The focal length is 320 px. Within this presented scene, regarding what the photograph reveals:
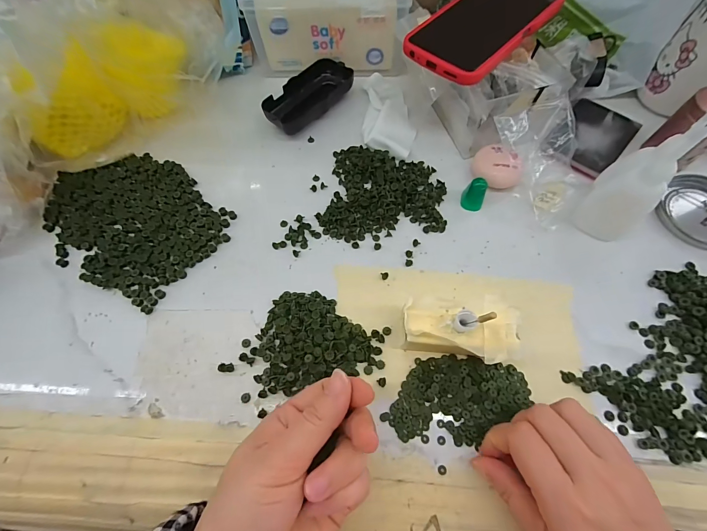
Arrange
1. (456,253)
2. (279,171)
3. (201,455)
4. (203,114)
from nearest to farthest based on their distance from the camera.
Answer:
1. (201,455)
2. (456,253)
3. (279,171)
4. (203,114)

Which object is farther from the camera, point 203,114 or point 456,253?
point 203,114

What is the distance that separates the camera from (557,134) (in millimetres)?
300

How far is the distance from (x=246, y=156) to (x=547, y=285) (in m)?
0.326

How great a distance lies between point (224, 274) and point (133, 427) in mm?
133

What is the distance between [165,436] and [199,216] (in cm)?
19.1

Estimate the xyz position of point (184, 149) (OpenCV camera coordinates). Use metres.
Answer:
(-0.189, -0.129, 0.360)

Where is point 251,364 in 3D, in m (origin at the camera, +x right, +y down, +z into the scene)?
(-0.082, 0.080, 0.259)

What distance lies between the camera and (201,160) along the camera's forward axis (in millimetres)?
352

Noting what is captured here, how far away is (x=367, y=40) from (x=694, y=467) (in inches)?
18.79

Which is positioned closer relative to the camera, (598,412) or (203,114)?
(598,412)

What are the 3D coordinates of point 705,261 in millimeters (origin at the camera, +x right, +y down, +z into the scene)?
(310, -3, 283)

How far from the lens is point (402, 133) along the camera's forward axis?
34.7cm

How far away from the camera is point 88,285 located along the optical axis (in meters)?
0.289

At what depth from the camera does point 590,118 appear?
354 millimetres

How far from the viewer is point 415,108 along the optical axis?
36.9 centimetres

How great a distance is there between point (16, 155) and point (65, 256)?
0.320ft

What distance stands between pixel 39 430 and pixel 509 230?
41.6 centimetres

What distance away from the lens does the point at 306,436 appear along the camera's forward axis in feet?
0.554

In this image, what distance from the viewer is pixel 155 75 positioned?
1.026 ft

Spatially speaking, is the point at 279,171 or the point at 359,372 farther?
the point at 279,171

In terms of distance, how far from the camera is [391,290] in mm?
282

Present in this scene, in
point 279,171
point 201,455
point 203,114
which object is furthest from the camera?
point 203,114
